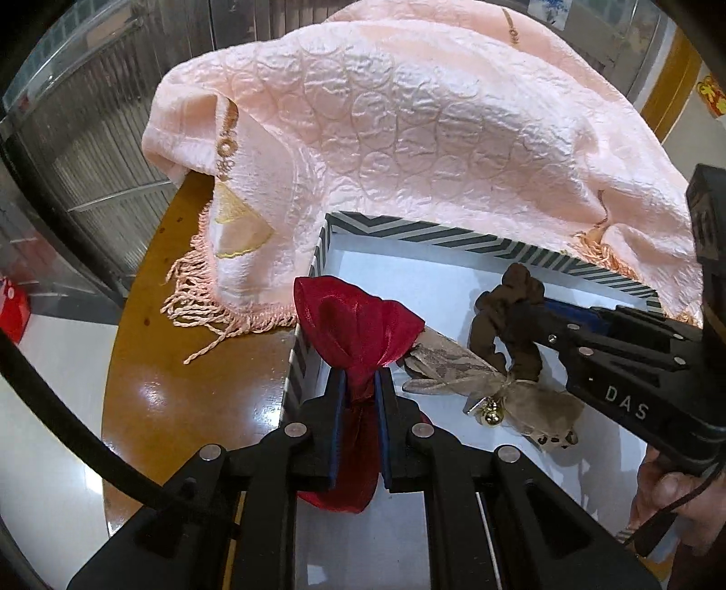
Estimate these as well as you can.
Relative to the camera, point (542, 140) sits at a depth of 5.4 in.
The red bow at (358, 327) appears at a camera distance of 4.9 in.
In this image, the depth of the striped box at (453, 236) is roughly 6.3 in.
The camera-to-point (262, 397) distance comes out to 5.8 in.
